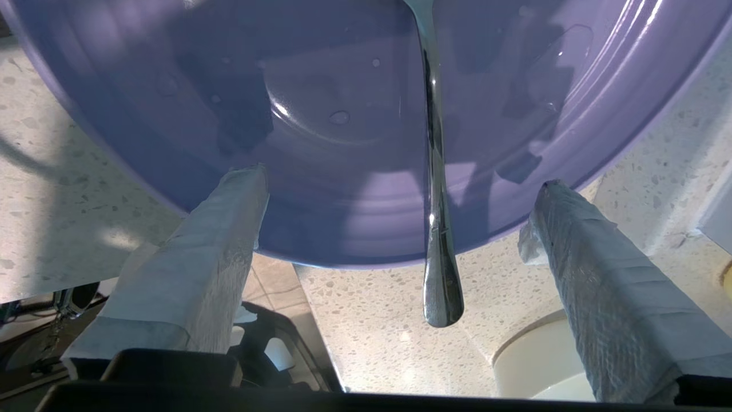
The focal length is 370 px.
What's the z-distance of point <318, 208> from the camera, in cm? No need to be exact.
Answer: About 15 centimeters.
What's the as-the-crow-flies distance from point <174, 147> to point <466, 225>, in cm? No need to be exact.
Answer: About 12 centimeters.
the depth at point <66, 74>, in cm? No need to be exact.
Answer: 9 centimeters, roughly.
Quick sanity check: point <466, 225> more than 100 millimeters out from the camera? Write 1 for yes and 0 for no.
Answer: 1
